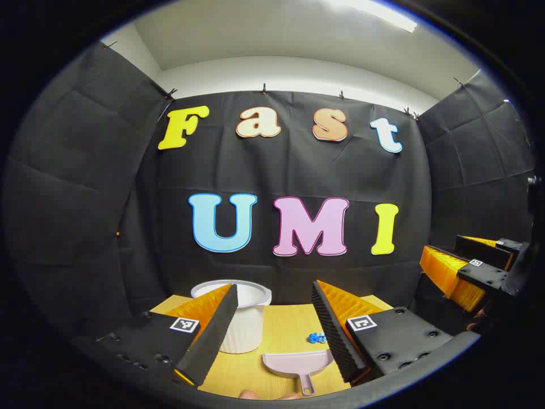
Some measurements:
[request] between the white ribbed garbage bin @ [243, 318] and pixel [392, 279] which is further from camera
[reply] Probably pixel [392, 279].
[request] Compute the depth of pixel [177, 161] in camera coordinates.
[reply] I'd say 88.6 cm.
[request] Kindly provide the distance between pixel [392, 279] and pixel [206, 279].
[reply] ~100.5 cm
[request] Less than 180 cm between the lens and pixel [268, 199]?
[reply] yes
